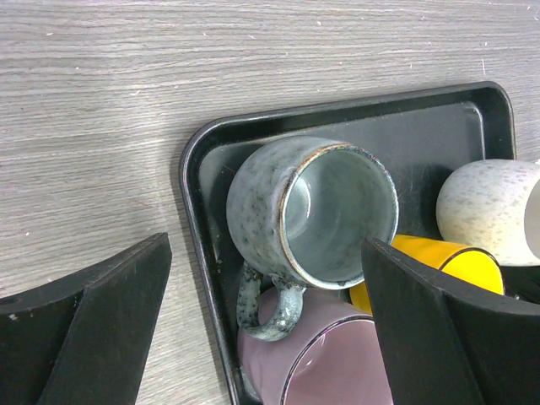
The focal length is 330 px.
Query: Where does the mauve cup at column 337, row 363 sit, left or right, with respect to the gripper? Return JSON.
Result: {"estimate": "right"}
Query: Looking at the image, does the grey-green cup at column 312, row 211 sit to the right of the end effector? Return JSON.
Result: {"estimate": true}
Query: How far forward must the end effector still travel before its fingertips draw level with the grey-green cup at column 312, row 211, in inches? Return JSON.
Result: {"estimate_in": 3.0}
